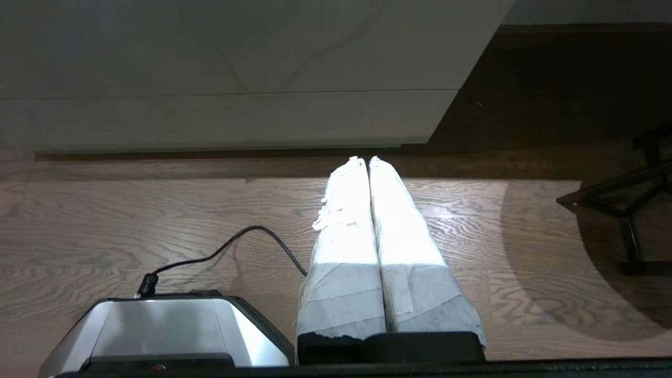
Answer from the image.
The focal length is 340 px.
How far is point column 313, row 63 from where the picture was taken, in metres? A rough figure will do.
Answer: 0.50
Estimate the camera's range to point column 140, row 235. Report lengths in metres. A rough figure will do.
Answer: 0.87
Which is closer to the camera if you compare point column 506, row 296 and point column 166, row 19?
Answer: point column 166, row 19
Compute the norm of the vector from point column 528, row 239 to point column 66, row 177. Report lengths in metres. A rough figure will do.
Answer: 1.23
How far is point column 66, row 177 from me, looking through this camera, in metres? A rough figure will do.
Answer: 0.92
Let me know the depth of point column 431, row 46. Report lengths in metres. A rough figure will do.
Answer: 0.46
